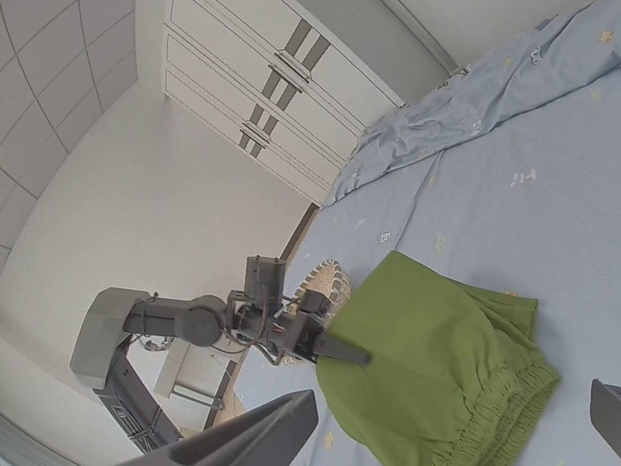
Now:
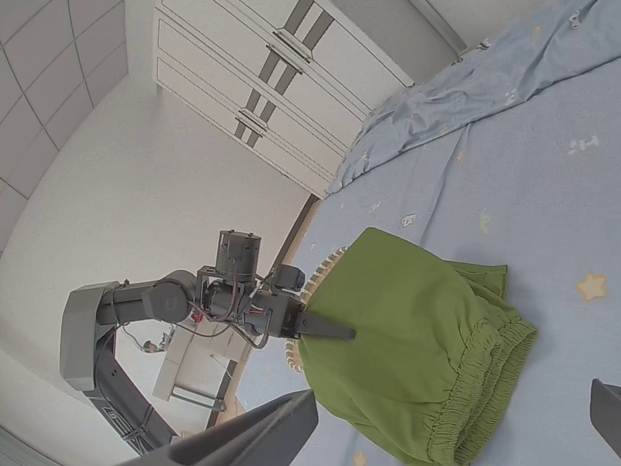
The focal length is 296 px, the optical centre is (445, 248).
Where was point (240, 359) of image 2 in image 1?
[240, 360]
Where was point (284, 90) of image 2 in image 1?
[285, 106]
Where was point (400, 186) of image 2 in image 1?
[382, 205]
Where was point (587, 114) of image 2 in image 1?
[532, 148]
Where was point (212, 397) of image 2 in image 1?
[212, 395]
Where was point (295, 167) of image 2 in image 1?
[296, 177]
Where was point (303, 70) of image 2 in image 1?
[303, 89]
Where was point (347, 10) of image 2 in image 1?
[342, 35]
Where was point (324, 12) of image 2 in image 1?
[321, 37]
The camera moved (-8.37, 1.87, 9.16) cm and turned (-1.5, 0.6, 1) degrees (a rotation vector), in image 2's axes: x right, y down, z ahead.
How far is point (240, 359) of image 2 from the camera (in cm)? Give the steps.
Same point in image 1: (240, 360)
Lens distortion: too large to triangulate
Estimated depth: about 268.8 cm
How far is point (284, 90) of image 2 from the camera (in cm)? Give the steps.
Same point in image 1: (285, 106)
Lens distortion: too large to triangulate
Estimated depth: about 148.2 cm
